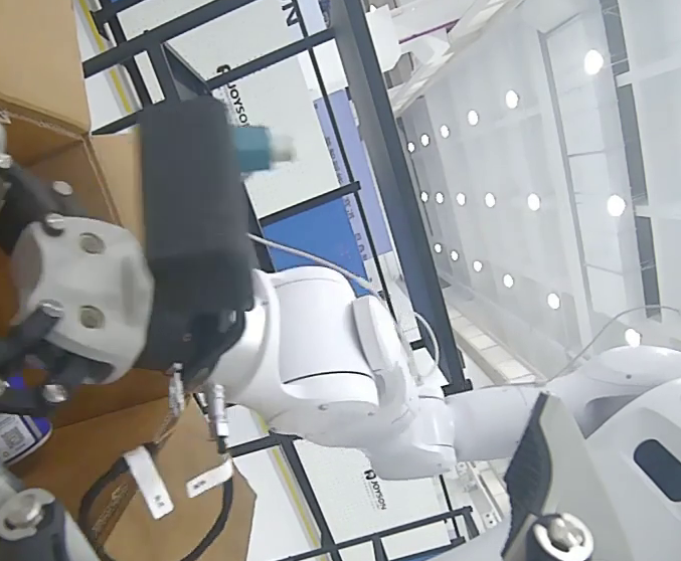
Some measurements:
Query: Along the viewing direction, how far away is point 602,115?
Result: 5.50 m
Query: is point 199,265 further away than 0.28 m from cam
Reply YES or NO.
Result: NO
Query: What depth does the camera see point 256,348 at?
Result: 0.25 m
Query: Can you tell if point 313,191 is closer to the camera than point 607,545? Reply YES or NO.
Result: NO
